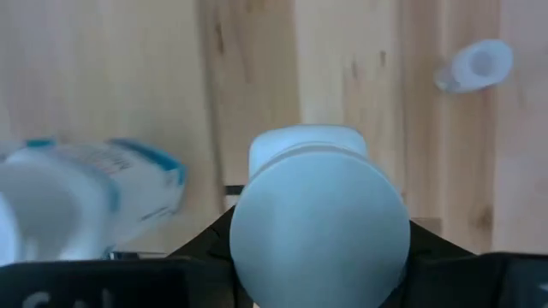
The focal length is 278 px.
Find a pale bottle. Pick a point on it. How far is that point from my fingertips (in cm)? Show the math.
Where the fingertips would meet: at (302, 205), depth ≈ 11.0 cm
Pale bottle: at (475, 67), depth ≈ 18.9 cm
Forward = object depth - fingertip depth = 18.9 - 11.0 = 7.9 cm
Right of the fingertips ≈ 12.7 cm
Down from the fingertips ≈ -8.1 cm
Straight-line distance = sqrt(forward^2 + right^2 + down^2) = sqrt(7.9^2 + 12.7^2 + (-8.1)^2) = 17.0 cm
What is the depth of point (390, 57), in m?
0.26
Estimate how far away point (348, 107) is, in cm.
27.1
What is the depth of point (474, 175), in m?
0.25
